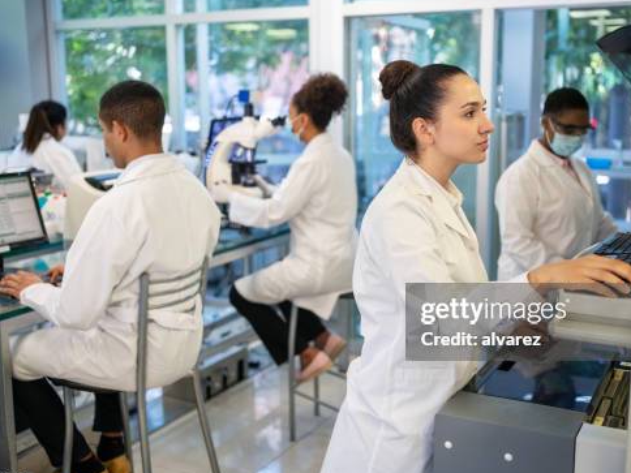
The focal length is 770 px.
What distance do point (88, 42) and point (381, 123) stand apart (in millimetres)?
2218

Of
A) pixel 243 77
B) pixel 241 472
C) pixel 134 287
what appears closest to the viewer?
pixel 134 287

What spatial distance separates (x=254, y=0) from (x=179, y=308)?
2.59 m

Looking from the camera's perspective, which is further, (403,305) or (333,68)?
(333,68)

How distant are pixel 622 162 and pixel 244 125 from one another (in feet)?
6.23

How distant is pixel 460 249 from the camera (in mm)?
1452

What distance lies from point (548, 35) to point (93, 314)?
2996 mm

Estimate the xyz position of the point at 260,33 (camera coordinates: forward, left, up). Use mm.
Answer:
(4441, 318, 1170)

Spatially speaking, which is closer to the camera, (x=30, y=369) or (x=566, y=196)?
(x=30, y=369)

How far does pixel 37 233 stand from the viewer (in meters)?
2.60

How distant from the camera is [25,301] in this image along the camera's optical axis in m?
2.11

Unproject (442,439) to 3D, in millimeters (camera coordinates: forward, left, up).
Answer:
(1293, -214, -342)

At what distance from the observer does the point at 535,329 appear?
1.04m

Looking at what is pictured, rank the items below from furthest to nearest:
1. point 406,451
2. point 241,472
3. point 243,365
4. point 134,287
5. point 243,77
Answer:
point 243,77
point 243,365
point 241,472
point 134,287
point 406,451

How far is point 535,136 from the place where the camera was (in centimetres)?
393

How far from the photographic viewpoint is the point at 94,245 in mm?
2001

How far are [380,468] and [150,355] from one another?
3.30 ft

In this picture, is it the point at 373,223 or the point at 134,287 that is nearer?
the point at 373,223

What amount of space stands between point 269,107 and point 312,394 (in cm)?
181

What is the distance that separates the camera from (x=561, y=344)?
1020 millimetres

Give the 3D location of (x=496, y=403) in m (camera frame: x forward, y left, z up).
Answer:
(1.31, -0.31, -0.28)

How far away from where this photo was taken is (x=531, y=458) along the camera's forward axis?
3.94 ft

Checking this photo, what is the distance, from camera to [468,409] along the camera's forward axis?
128 centimetres
